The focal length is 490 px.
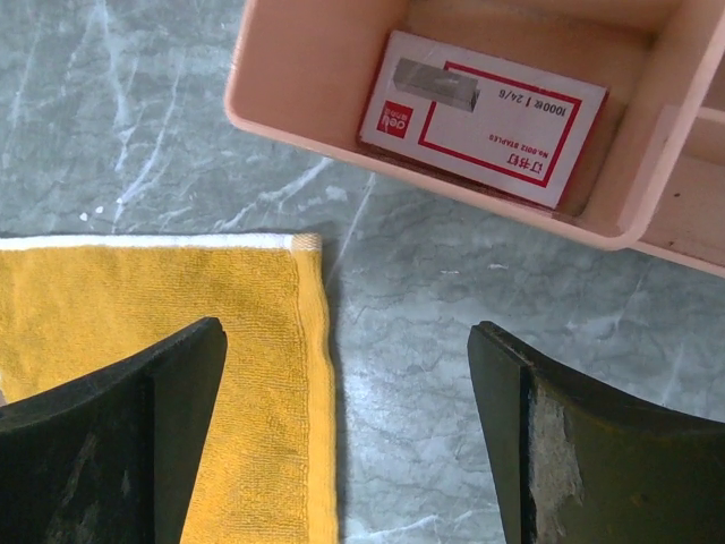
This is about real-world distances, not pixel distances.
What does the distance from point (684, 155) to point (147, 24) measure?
8.27 inches

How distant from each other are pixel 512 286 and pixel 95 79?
0.203m

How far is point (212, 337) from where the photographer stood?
0.450 ft

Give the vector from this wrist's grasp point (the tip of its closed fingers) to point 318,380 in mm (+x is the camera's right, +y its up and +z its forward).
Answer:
(-13, -27, 53)

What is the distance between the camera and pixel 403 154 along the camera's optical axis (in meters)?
0.162

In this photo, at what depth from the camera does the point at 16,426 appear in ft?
0.226

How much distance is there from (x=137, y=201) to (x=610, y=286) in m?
0.198

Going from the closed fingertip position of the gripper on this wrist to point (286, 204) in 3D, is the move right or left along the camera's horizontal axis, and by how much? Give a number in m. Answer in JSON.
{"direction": "left", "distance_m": 0.026}

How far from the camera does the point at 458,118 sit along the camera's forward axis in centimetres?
15.5

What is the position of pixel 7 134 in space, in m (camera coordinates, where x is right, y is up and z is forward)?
(-0.178, 0.069, 0.245)

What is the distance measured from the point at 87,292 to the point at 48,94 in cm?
9.6

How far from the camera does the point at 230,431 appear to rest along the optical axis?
22.3 centimetres

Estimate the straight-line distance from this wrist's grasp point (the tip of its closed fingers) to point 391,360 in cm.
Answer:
4.9

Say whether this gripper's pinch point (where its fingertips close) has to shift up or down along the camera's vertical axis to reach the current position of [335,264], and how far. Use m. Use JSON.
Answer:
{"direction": "up", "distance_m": 0.021}

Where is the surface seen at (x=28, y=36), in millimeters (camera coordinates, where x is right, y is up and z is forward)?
(-159, 112, 231)

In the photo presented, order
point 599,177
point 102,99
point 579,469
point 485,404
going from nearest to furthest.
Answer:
point 579,469, point 485,404, point 599,177, point 102,99

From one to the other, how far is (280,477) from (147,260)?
114 mm

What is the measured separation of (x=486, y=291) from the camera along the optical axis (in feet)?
0.580

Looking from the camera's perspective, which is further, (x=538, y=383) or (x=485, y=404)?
(x=485, y=404)

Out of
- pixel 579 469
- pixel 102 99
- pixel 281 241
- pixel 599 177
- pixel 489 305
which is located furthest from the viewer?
pixel 102 99

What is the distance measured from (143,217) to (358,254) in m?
0.105

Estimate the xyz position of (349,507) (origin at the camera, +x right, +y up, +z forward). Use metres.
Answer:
(-0.006, -0.100, 0.208)

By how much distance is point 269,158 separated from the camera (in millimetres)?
198

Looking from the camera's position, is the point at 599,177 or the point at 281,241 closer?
the point at 599,177

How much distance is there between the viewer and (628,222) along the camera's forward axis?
8.1 centimetres

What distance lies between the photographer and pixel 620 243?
0.079 meters

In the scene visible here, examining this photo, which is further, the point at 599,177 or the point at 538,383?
the point at 599,177
